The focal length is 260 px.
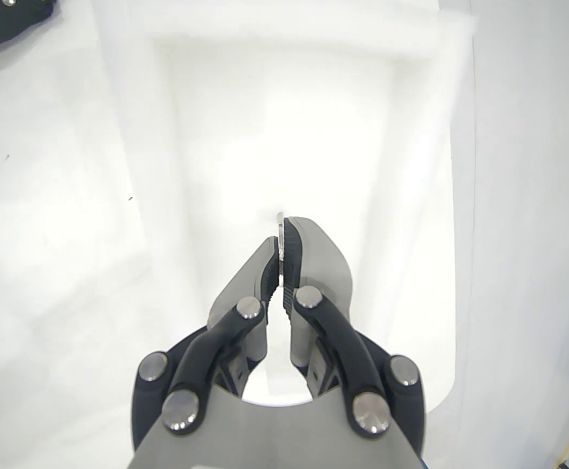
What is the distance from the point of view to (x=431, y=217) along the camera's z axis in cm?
23.0

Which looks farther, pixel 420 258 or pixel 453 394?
pixel 453 394

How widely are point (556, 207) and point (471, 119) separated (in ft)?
0.622

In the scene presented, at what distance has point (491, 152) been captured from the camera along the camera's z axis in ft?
0.754

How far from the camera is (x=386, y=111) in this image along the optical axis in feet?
0.613

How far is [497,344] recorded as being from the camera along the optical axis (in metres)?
0.340

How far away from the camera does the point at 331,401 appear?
6.1cm

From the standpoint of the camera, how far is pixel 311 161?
7.19 inches

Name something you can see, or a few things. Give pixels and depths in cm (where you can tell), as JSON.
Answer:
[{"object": "thin silver key", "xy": [280, 220]}, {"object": "white foam tray", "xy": [297, 43], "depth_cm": 15.9}]

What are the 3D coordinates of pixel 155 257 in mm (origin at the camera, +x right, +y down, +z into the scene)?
(-93, 16, 183)

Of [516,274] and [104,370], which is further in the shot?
[516,274]

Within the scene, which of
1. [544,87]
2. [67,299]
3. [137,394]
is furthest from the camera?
[544,87]

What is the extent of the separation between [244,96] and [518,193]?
28.2 centimetres

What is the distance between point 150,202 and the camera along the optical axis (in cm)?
17.0

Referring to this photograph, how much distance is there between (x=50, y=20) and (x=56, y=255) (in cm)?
14.3

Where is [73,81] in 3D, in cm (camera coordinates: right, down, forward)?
(-12.3, -9.0, 13.6)

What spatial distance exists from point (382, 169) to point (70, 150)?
0.704ft

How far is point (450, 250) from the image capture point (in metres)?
0.247
